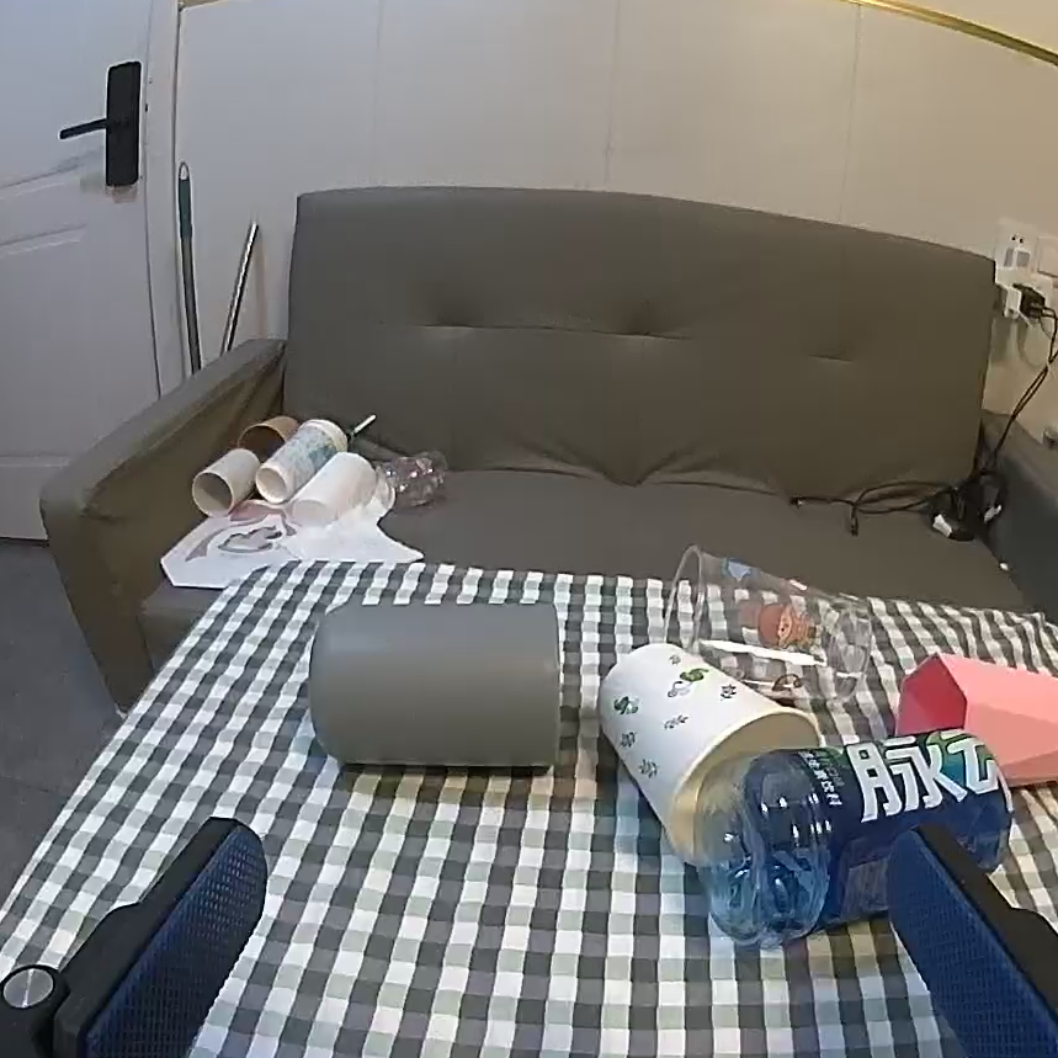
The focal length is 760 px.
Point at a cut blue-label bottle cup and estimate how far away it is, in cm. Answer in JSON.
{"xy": [850, 841], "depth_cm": 22.7}
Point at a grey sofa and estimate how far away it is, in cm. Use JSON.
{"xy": [641, 361], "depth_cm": 112.5}
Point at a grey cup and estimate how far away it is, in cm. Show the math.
Position in the image: (437, 681)
Endpoints: (307, 684), (561, 686)
Apparent size = √((561 - 307)² + (686 - 684)²) = 254 px
Physical size ≈ 10.3 cm
Depth = focal length · physical size / apparent size = 760 · 10.3 / 254 = 30.8 cm
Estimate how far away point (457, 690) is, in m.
0.298
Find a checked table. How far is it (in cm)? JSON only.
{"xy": [480, 1001], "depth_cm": 23.3}
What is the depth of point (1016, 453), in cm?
104.4
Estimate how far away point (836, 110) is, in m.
0.996
